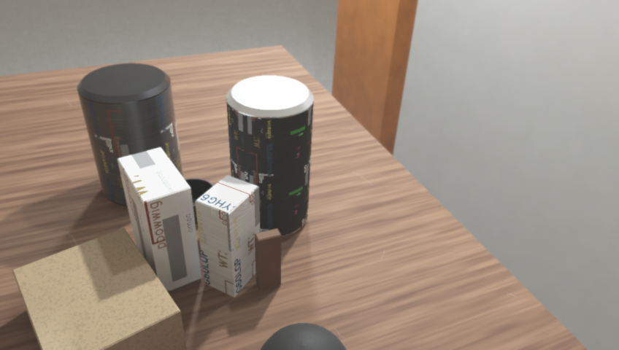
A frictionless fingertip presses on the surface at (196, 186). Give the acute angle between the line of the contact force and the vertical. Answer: 88 deg
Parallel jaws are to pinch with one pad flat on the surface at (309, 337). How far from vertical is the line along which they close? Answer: 10 deg
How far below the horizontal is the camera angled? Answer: 35 deg
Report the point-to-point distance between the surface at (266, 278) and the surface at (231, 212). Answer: 2.8 inches
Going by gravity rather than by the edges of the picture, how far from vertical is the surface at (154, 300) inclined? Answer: 90 deg
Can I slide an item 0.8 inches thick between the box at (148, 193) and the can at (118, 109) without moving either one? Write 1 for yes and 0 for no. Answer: 1
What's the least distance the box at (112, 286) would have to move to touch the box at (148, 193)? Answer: 0.2 inches
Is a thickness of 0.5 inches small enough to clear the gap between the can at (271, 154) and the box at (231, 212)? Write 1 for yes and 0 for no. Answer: 1
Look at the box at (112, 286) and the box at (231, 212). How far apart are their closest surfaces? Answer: 1.4 inches
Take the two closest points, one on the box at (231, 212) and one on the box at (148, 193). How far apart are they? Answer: 0.2 inches
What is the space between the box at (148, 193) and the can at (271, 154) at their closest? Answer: 1.9 inches
